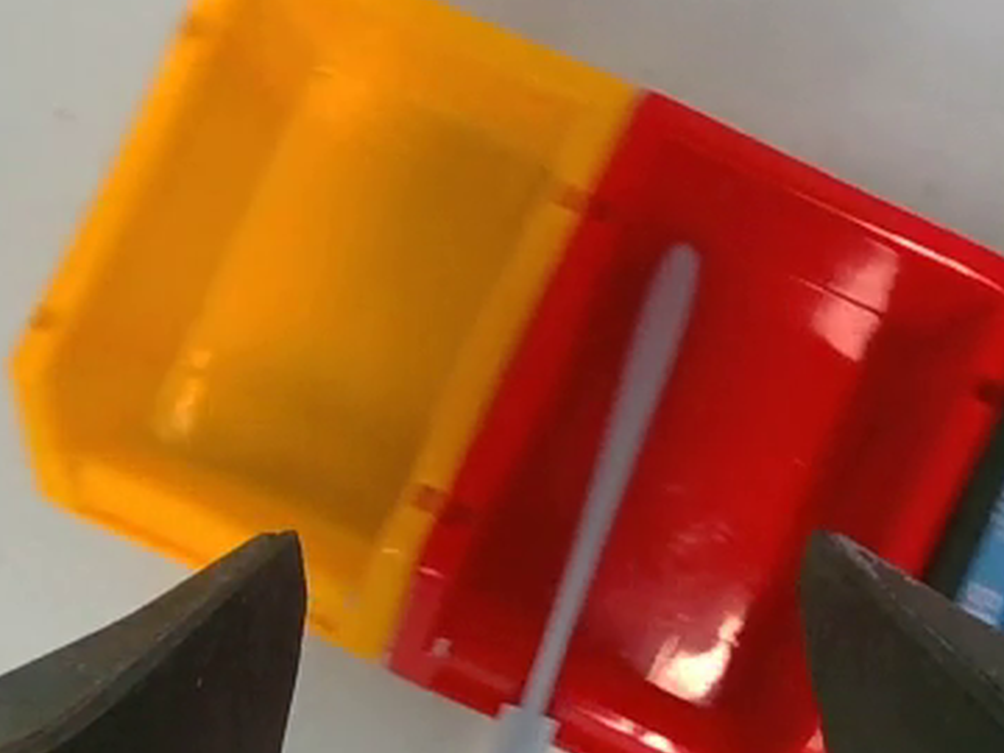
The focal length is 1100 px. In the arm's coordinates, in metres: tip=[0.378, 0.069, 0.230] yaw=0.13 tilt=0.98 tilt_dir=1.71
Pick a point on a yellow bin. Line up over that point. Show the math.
Yellow bin: at (280, 319)
Where the gripper would land: (566, 541)
Offset right in the picture ≈ -0.096 m
Offset up in the picture ≈ 0.074 m
Picture right, in the arm's axes = (cos(yaw), sin(yaw)) = (cos(0.13), sin(0.13)) = (0.992, 0.130)
Picture up, in the arm's axes = (-sin(yaw), cos(yaw)) = (-0.130, 0.992)
Move = offset right × picture right + offset up × picture up = -0.096 × (0.992, 0.130) + 0.074 × (-0.130, 0.992) = (-0.105, 0.061) m
New position = tip + move = (0.378, 0.069) + (-0.105, 0.061) = (0.273, 0.130) m
Length of the move = √((-0.105)² + 0.061²) = 0.121 m
Lined up before the move (within 0.02 m)? 0.121 ≥ 0.02, so no
